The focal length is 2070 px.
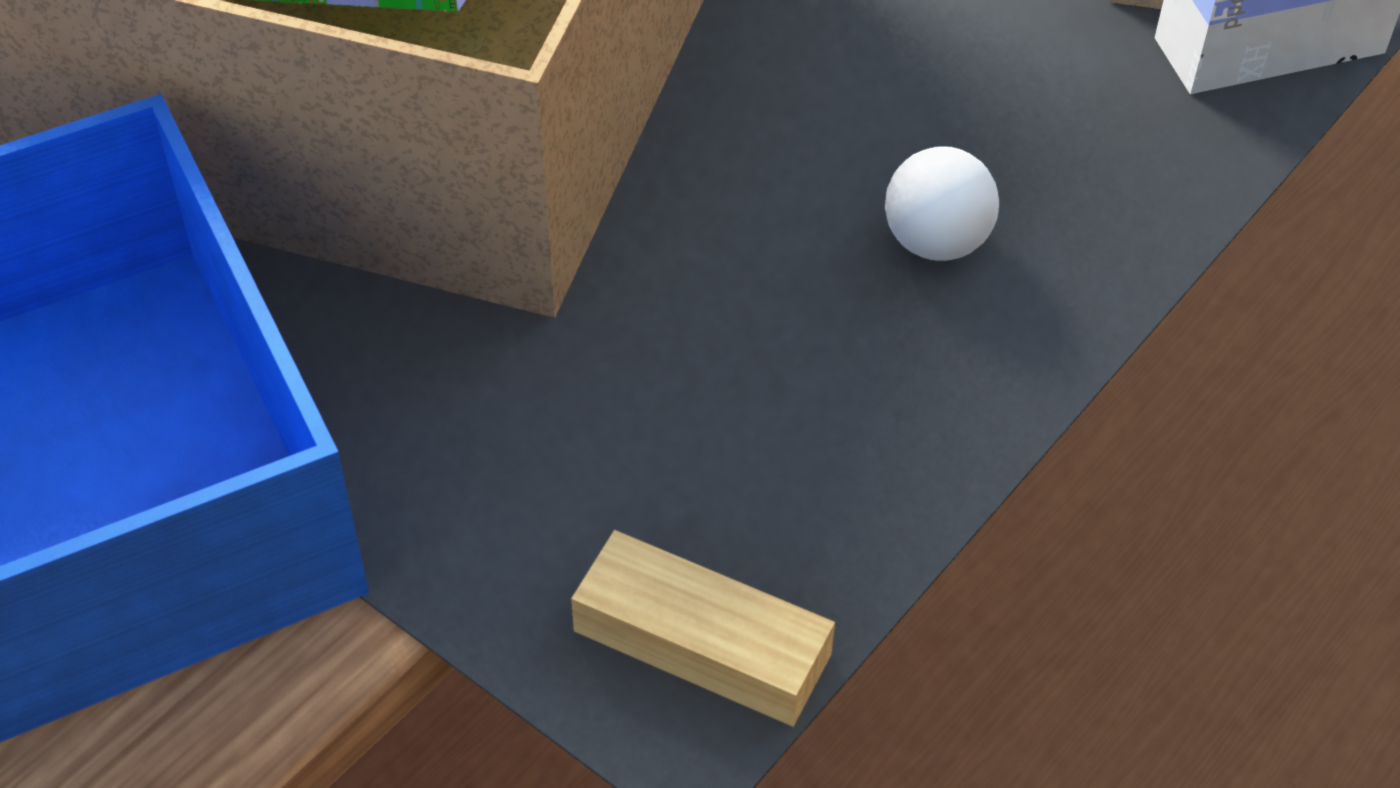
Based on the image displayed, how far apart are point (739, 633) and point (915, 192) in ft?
0.632

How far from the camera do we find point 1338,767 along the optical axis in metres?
1.366

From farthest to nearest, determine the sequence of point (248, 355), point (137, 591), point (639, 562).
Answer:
point (248, 355)
point (639, 562)
point (137, 591)

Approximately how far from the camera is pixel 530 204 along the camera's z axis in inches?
28.67

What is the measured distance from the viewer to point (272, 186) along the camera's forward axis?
2.512ft

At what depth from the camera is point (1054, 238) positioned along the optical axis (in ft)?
2.628

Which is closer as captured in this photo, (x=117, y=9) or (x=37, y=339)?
(x=117, y=9)

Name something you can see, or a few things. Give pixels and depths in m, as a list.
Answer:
- block (703,627): 0.668 m

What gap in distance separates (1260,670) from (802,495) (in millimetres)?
783

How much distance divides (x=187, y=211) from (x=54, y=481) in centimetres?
10.7

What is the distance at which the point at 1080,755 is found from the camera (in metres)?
1.369

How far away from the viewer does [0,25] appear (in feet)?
2.435

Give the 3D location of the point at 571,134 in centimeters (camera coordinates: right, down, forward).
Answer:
(-4.6, -9.2, 73.4)

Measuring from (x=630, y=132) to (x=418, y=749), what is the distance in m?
0.666

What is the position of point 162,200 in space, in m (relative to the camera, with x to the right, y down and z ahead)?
(-0.198, -0.071, 0.761)

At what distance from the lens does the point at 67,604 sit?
0.628 meters

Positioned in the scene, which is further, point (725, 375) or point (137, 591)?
point (725, 375)

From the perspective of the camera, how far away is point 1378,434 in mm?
1535
